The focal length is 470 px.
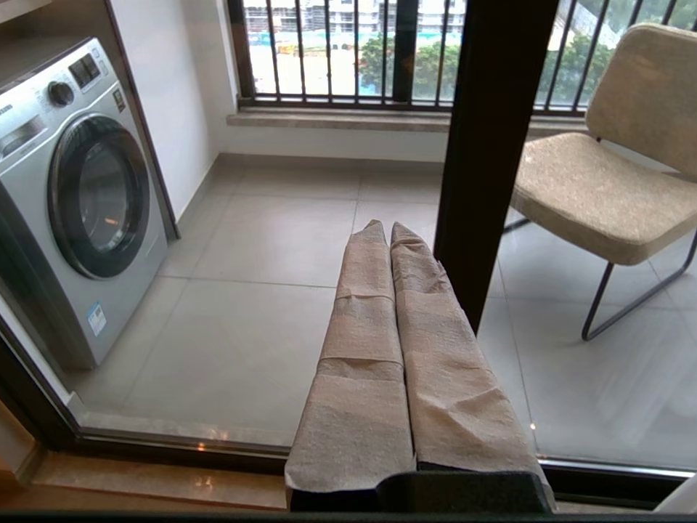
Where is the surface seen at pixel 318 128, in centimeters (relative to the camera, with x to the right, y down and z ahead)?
(-11.8, -51.8, 187.2)

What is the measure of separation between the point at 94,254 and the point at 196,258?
43.9 centimetres

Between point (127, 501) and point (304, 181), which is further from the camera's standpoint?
point (304, 181)

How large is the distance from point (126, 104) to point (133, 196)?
0.847ft

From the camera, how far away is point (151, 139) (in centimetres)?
149.1

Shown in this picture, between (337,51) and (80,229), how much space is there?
1130 millimetres

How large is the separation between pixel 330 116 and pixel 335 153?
150mm

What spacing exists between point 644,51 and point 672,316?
0.776 metres

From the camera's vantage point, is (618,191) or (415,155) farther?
(415,155)

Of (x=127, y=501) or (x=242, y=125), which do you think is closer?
(x=127, y=501)

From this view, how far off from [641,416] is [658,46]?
1008 millimetres

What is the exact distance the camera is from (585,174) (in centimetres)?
134.6

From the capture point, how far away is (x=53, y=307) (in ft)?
3.851

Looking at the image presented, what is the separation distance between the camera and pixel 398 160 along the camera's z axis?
1901 millimetres

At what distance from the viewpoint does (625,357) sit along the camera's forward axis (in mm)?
1311

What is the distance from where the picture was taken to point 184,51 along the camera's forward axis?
1.677m

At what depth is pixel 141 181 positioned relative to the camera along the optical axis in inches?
56.49

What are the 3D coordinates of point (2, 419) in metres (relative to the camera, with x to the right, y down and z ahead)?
(-0.788, 0.360, 1.056)

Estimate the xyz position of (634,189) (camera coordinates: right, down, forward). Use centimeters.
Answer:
(79.6, -20.0, 131.4)

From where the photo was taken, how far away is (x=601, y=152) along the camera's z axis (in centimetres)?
144.6

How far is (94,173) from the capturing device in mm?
1221
